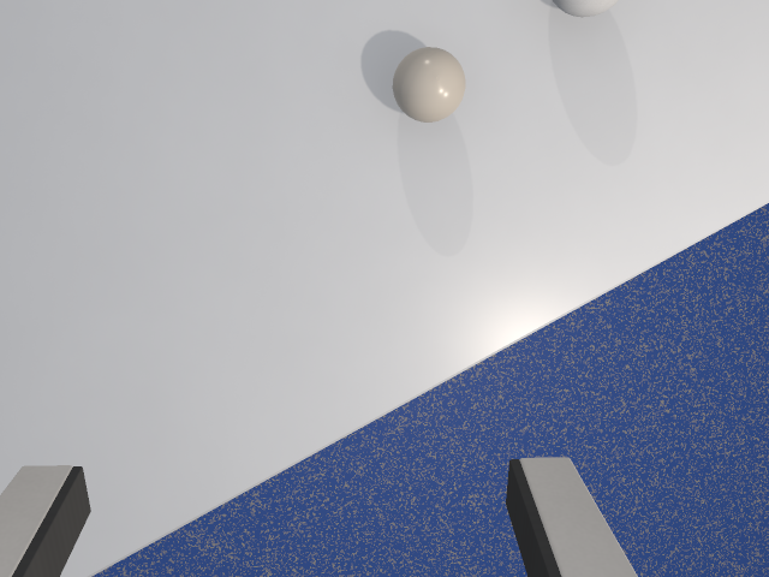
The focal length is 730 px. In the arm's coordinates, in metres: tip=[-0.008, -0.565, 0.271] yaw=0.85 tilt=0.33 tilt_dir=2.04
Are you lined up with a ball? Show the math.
Ball: at (429, 84)
Going straight down, the gripper lands at: (268, 303)
Error right in the image ≈ 0.085 m
Error up in the image ≈ 0.117 m
Image right, in the arm's axes = (cos(yaw), sin(yaw)) = (cos(0.85), sin(0.85)) = (0.660, 0.751)
Image up, in the arm's axes = (-sin(yaw), cos(yaw)) = (-0.751, 0.660)
Move = error right × image right + error up × image up = 0.085 × (0.660, 0.751) + 0.117 × (-0.751, 0.660) = (-0.032, 0.141) m
Target = tip + move = (-0.008, -0.565) + (-0.032, 0.141) = (-0.040, -0.424) m
Distance to move = √((-0.032)² + 0.141²) = 0.145 m
Lined up (within 0.02 m)? 0.145 ≥ 0.02, so no
